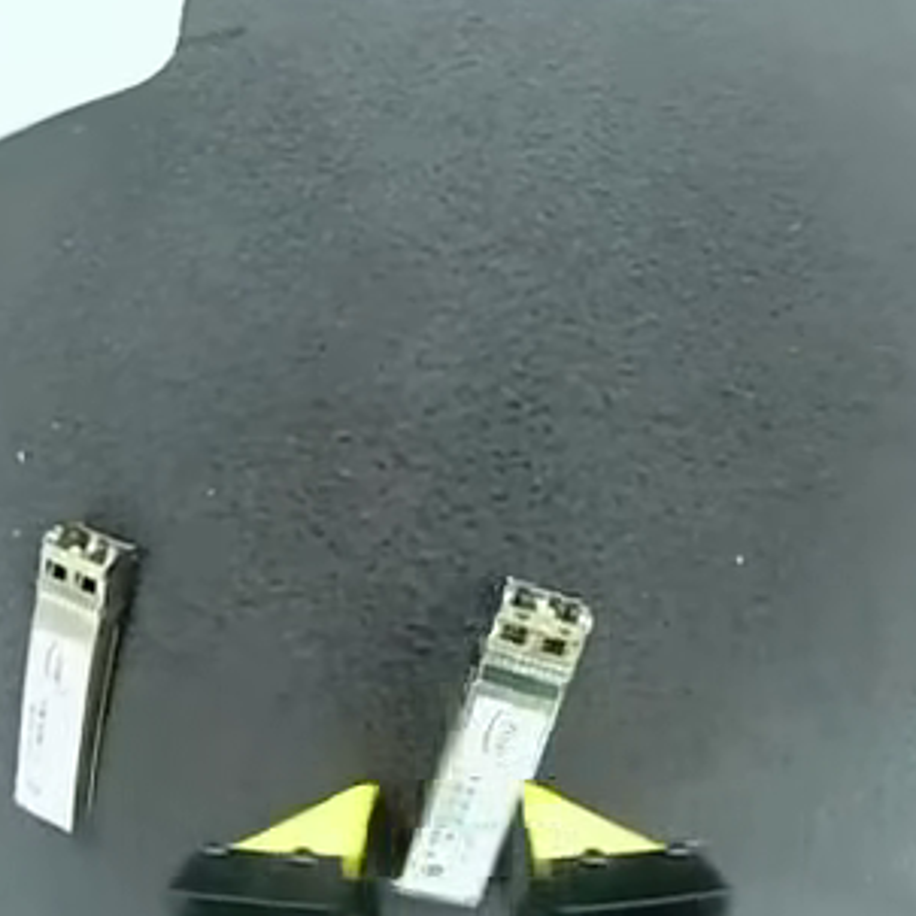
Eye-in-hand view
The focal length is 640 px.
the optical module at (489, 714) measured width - 15 millimeters
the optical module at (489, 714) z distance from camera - 95 millimeters
